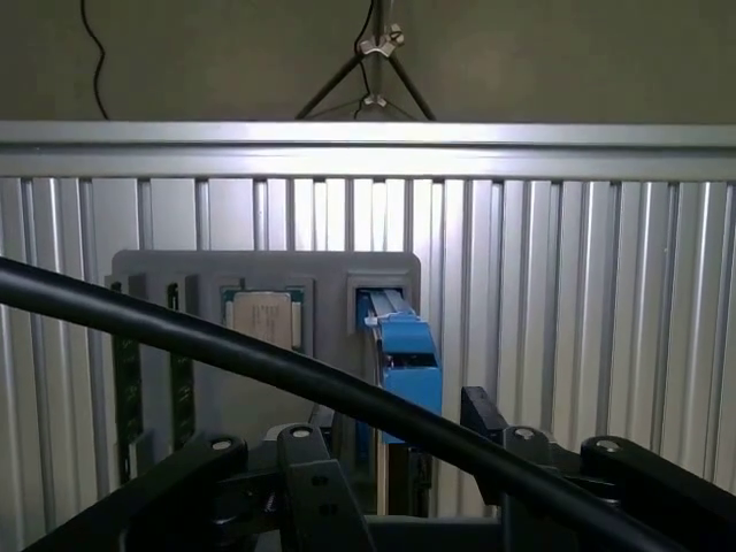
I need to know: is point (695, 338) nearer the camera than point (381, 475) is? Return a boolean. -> False
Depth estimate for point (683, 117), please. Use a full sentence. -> Point (683, 117) sits 1157 mm from the camera.
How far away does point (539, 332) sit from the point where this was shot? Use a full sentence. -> From where the picture was taken, point (539, 332) is about 313 mm away.
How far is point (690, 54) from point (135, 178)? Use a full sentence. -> Point (690, 54) and point (135, 178) sit about 1405 mm from each other.
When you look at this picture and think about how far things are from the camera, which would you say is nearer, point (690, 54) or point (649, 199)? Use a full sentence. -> Weighing point (690, 54) against point (649, 199) for camera distance, the nearer is point (649, 199).
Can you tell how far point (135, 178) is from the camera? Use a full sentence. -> The range from the camera to point (135, 178) is 302 mm.
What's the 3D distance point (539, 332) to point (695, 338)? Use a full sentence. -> Point (695, 338) lies at a distance from point (539, 332) of about 111 mm.
